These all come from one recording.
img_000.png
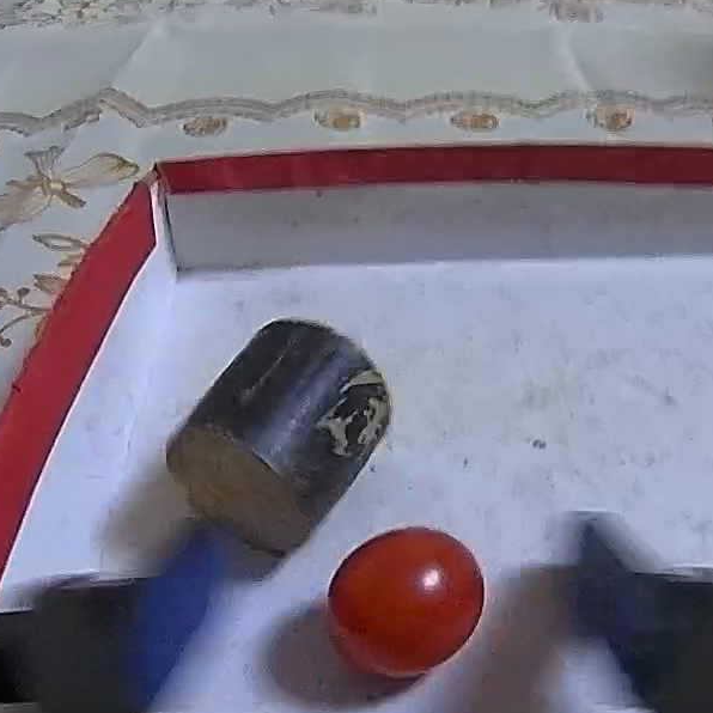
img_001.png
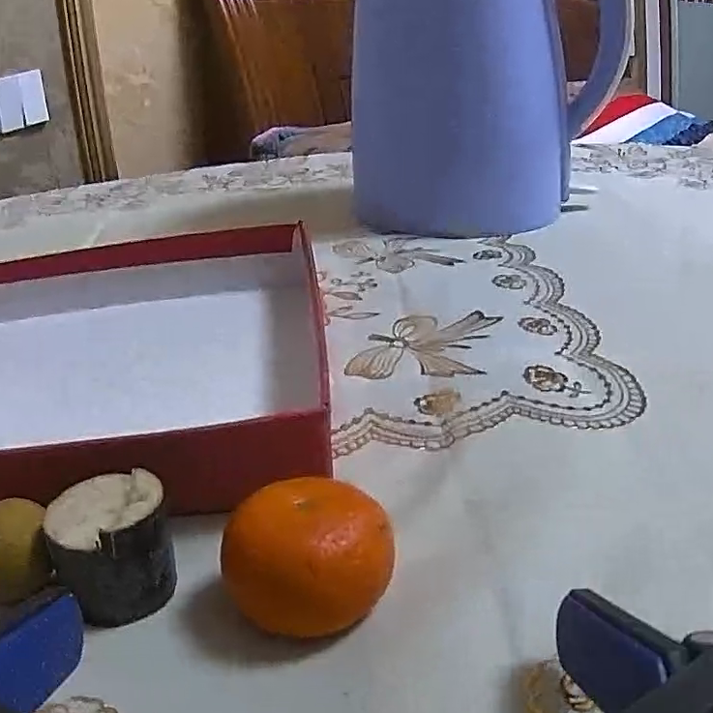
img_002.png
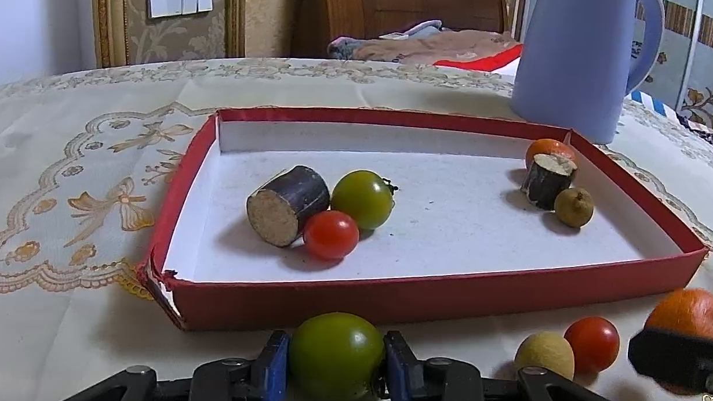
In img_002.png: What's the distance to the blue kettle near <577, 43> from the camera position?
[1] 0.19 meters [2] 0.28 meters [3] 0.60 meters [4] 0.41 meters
[4]
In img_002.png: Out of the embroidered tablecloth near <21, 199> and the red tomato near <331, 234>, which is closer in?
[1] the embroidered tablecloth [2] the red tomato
[2]
